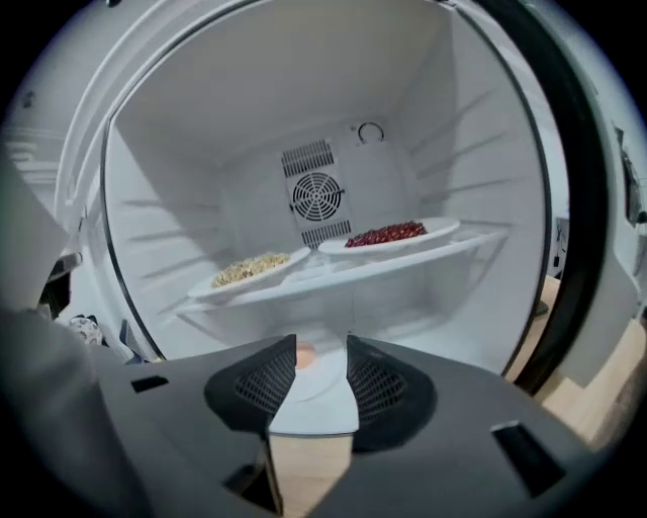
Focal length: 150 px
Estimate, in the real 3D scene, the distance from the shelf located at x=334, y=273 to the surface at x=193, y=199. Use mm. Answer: 241 mm
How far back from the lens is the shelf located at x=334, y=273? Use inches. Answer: About 4.3 in from the camera.
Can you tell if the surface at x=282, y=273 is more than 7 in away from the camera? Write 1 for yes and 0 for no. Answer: 0
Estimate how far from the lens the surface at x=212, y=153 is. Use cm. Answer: Roughly 20.5 cm from the viewpoint.
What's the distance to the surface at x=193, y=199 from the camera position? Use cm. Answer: 18.2 cm.
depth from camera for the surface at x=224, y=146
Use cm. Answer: Around 20.3 cm.
